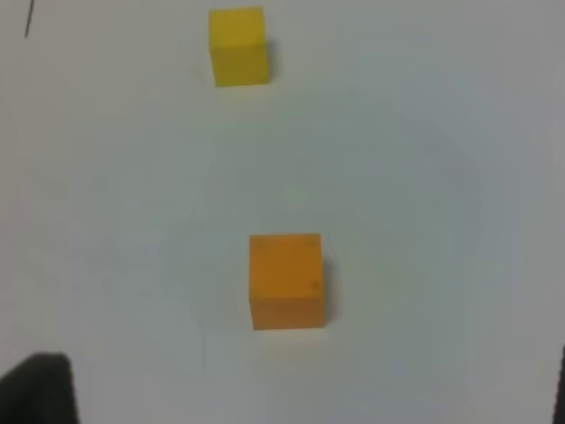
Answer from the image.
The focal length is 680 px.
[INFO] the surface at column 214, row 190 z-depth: 45.8 cm
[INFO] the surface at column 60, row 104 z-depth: 50.8 cm
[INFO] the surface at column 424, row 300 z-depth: 40.6 cm
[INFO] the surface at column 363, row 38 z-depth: 55.5 cm
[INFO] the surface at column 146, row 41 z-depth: 55.3 cm
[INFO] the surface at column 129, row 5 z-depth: 58.2 cm
